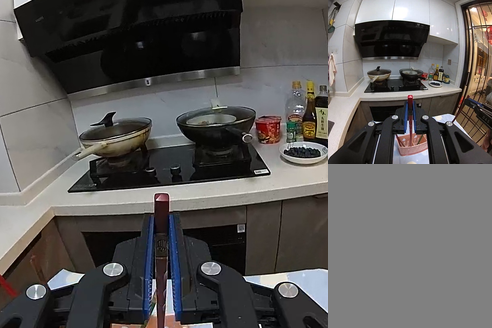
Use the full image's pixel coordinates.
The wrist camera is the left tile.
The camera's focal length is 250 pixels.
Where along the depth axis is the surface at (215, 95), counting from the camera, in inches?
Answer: About 46.8 in
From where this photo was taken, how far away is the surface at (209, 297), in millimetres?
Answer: About 68 mm
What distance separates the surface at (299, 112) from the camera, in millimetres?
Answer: About 1052 mm
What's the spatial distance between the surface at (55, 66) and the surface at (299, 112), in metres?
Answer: About 1.202 m
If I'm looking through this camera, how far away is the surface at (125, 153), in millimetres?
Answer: About 1012 mm
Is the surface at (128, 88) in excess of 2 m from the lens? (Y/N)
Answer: N
